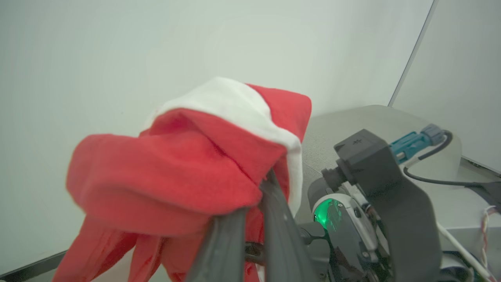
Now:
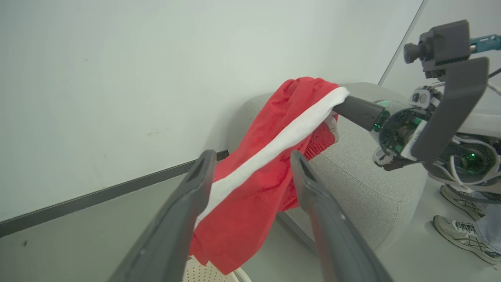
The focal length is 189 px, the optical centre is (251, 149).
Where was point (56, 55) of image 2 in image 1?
[94, 114]
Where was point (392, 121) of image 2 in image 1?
moved
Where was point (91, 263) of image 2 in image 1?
out of view
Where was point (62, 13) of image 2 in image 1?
[101, 81]
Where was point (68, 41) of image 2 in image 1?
[105, 102]
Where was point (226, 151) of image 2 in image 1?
hidden
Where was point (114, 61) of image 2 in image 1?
[142, 115]
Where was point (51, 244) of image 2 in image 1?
out of view
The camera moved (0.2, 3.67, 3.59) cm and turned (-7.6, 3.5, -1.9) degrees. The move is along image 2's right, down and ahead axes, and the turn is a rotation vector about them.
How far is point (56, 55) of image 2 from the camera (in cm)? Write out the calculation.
Match in image 1: (94, 114)
Lens distortion: too large to triangulate
Depth by eye ≈ 32.9 cm
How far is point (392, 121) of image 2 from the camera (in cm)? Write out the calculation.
Match in image 1: it moved, so can't triangulate
Depth by eye ≈ 18.3 cm
